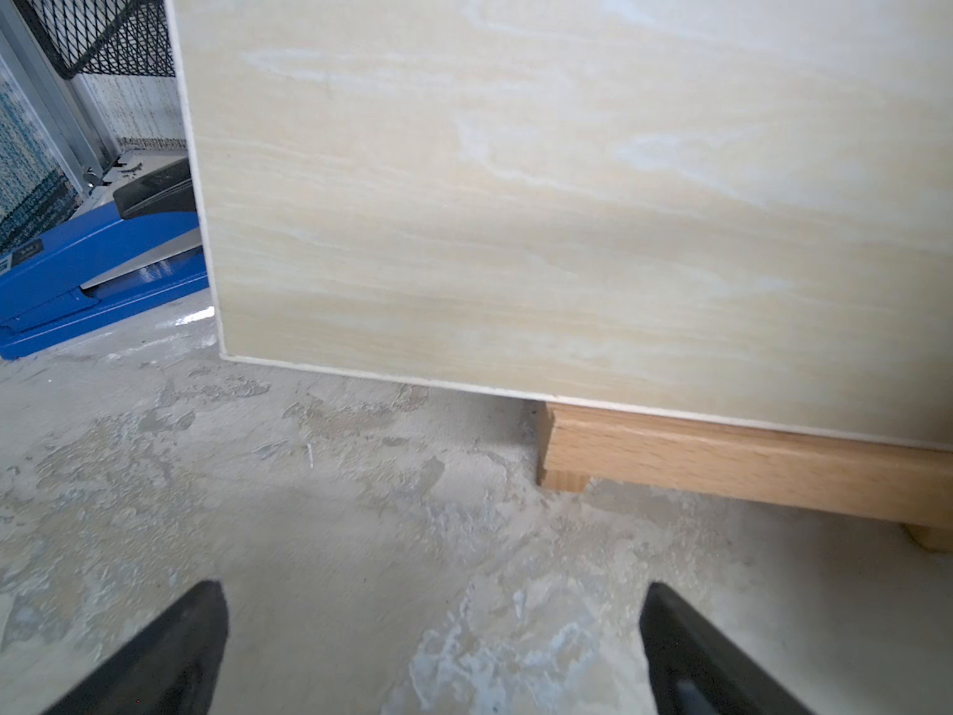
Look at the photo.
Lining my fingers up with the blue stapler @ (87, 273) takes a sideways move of 19cm left.
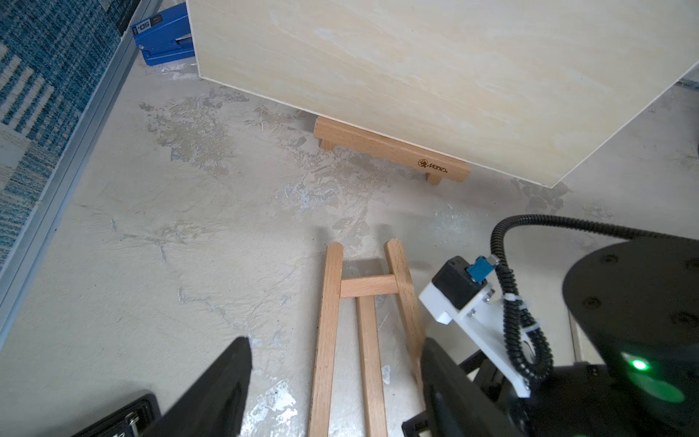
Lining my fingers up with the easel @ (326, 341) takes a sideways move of 1cm left.
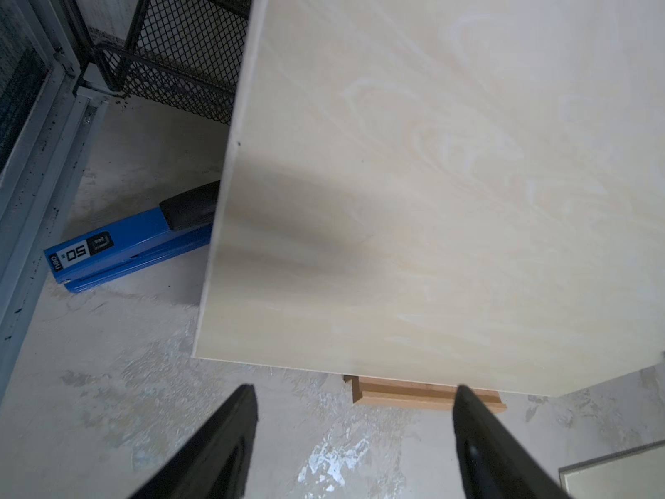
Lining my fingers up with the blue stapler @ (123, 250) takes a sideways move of 18cm left.
